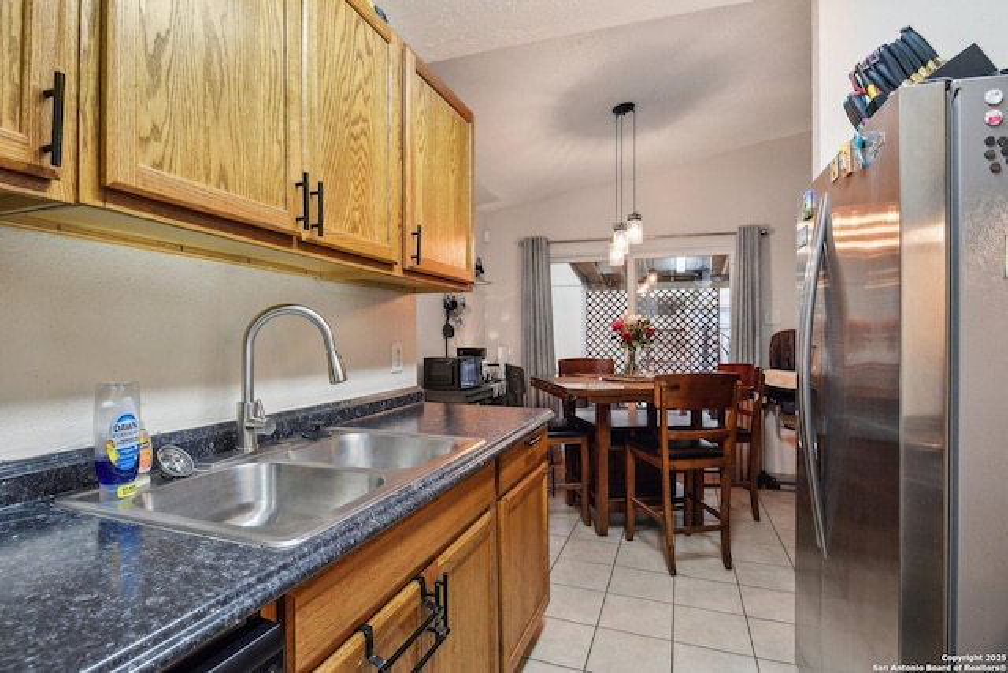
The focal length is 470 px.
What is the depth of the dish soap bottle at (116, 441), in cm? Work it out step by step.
Endpoints: (116, 382), (116, 498)
Real size ≈ 21.5 cm
Apparent size = 498 - 382 = 116 px
Depth = focal length · real size / apparent size = 470 · 21.5 / 116 = 87.1 cm
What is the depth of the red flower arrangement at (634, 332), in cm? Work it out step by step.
Endpoints: (611, 330), (656, 330)
Real size ≈ 31.2 cm
Apparent size = 656 - 611 = 45 px
Depth = focal length · real size / apparent size = 470 · 31.2 / 45 = 325.9 cm
